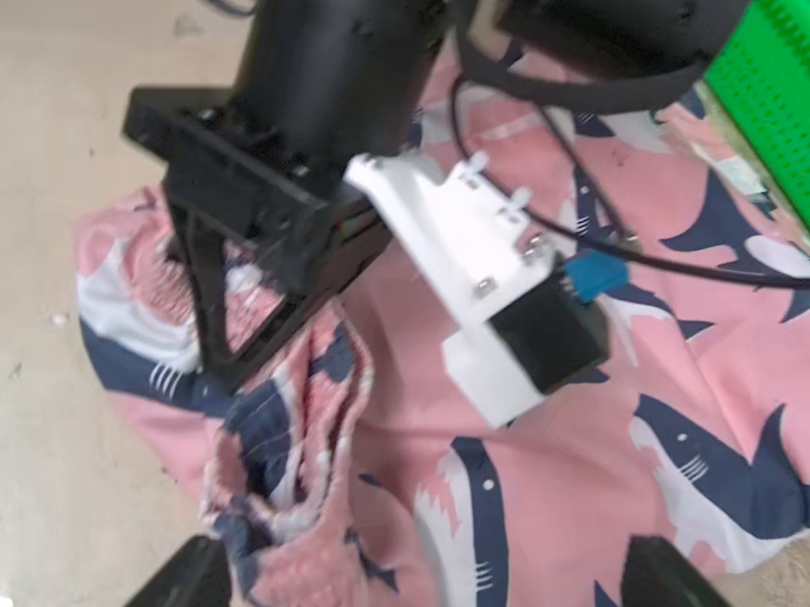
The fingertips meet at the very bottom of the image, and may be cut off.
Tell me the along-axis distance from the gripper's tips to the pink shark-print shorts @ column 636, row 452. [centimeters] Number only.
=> 13.2
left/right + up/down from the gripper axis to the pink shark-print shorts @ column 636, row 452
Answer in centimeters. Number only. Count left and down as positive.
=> -9.3, 10.4
